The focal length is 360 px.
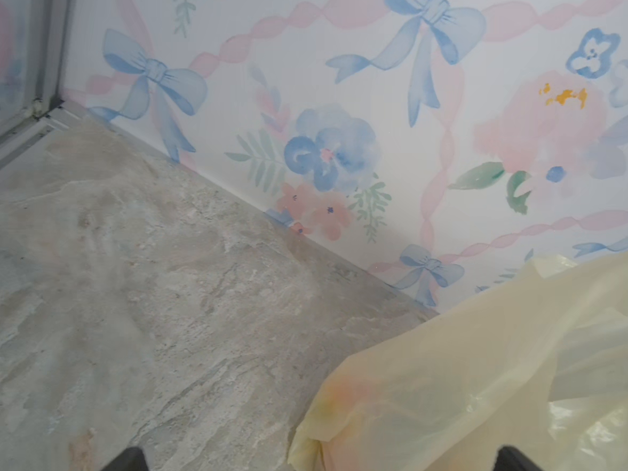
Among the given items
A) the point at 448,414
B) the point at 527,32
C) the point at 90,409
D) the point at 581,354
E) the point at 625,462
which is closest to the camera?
the point at 625,462

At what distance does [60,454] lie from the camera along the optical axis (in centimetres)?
29.0

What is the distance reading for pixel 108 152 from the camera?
0.52 meters

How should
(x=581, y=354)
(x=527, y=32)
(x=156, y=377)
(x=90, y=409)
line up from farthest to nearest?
(x=527, y=32)
(x=156, y=377)
(x=90, y=409)
(x=581, y=354)

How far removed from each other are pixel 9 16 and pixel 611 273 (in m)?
0.63

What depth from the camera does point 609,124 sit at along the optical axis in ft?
1.77

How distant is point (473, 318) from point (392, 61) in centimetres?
37.4

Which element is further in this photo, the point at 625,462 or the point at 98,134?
the point at 98,134

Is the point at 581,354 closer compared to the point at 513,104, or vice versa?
the point at 581,354

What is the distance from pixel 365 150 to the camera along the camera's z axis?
23.06 inches

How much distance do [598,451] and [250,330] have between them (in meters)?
0.37

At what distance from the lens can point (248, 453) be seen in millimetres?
370

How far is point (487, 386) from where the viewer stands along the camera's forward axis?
233mm

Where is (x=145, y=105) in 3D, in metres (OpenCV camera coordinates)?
(-0.254, -0.182, 0.565)

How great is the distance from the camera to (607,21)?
0.47 meters

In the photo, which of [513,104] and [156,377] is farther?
[513,104]

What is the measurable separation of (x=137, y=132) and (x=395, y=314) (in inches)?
20.85

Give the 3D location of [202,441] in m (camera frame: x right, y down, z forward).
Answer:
(-0.112, 0.195, 0.352)

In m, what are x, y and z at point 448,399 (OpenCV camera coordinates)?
(0.102, 0.117, 0.260)

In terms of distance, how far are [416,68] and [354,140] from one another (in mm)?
129

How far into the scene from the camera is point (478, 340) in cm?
25.2

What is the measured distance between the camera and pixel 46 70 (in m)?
0.52

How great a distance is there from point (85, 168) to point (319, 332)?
0.38m
